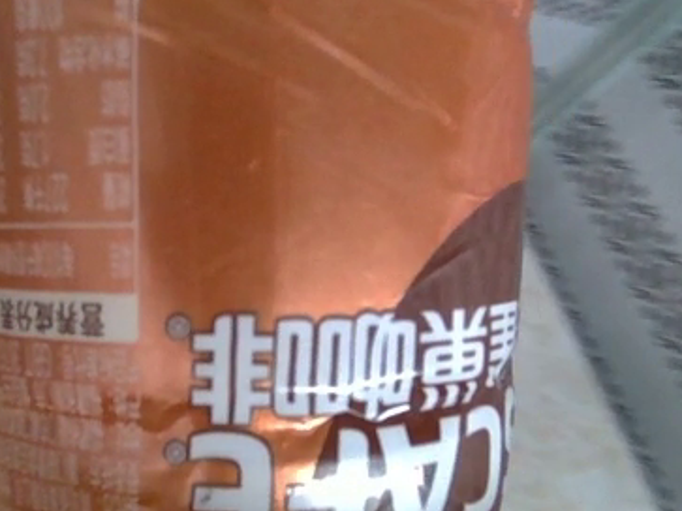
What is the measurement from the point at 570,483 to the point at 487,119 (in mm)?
713

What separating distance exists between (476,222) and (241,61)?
0.078ft

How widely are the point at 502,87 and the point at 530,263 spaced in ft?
2.67

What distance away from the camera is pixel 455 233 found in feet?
0.21

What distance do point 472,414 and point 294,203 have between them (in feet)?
0.08

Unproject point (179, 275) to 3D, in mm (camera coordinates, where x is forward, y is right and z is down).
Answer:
(55, -12, 1)

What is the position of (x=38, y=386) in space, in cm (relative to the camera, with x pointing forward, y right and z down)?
(5.7, -2.5, 1.1)

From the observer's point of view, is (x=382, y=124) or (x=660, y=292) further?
(x=660, y=292)

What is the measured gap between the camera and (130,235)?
2.16 inches

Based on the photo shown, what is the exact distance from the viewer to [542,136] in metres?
0.94

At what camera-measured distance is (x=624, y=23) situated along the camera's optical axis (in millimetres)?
836

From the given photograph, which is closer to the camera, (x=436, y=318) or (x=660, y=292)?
(x=436, y=318)

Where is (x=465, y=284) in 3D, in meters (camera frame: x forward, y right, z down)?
(0.064, 0.010, 0.002)

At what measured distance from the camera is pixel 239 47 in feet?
0.18

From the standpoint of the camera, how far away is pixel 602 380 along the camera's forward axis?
2.855ft

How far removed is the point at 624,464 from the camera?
2.511 feet

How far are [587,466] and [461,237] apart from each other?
0.74m

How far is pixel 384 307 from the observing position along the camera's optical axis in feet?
0.19

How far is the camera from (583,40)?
0.85m

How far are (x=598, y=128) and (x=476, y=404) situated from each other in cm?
88.4

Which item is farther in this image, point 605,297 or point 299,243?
point 605,297
